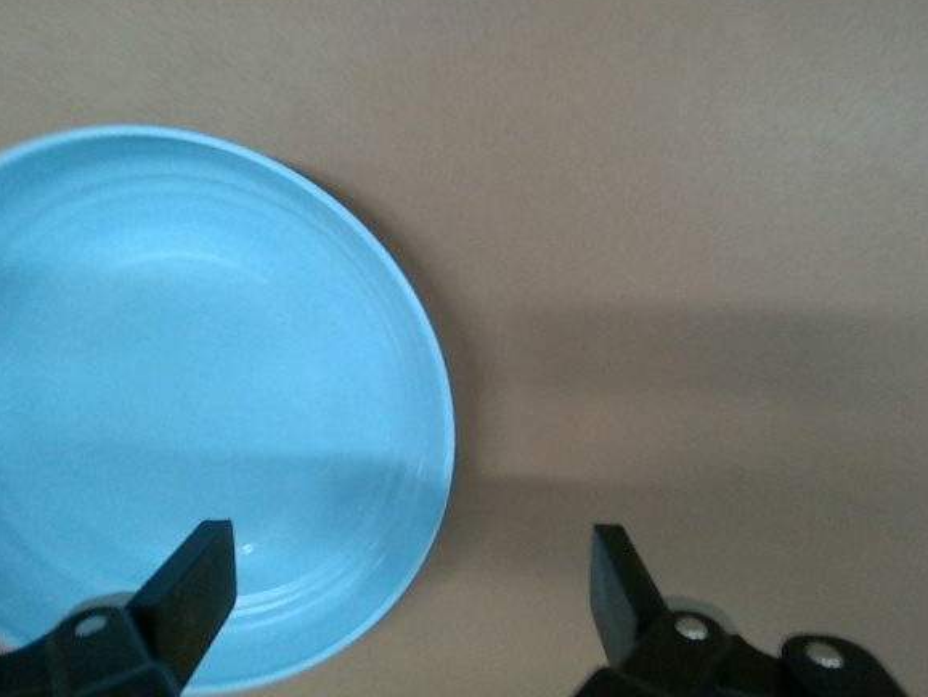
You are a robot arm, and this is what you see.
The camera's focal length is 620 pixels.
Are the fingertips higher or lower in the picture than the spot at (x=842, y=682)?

In the picture, the fingertips appear higher than the spot at (x=842, y=682).

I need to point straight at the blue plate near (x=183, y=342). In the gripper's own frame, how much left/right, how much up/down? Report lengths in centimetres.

Shift 8.7 cm left and 4.2 cm up.

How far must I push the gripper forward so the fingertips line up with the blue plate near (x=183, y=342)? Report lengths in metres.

0.064 m ahead.

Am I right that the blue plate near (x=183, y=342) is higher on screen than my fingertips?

Yes.

